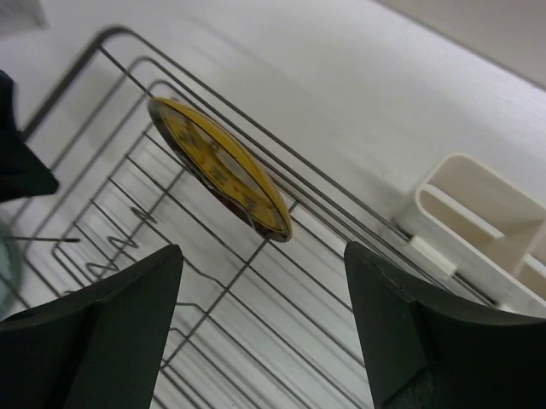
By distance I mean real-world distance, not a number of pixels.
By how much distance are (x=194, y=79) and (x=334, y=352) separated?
1.016 ft

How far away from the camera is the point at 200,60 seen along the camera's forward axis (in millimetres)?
364

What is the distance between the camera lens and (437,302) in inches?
3.18

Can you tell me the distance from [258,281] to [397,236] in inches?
5.43

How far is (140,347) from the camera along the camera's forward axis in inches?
4.10

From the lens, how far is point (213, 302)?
0.338 m

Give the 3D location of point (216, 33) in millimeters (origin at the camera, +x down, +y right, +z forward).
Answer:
(-188, -63, 363)

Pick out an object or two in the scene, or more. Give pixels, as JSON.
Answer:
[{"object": "white holder", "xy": [478, 221]}]

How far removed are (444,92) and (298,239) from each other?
7.72 inches

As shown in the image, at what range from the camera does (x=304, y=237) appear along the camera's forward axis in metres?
0.327

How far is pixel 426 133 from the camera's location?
0.315 m

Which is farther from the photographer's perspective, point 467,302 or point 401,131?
point 401,131

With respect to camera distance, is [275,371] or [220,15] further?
[220,15]

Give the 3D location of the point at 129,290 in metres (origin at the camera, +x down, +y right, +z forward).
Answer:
(0.024, -0.042, 0.097)

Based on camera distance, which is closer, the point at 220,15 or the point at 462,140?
the point at 462,140

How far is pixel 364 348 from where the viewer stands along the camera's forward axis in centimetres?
12.0

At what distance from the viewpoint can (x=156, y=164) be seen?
36.1 centimetres

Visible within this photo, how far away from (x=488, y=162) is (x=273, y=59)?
0.231m
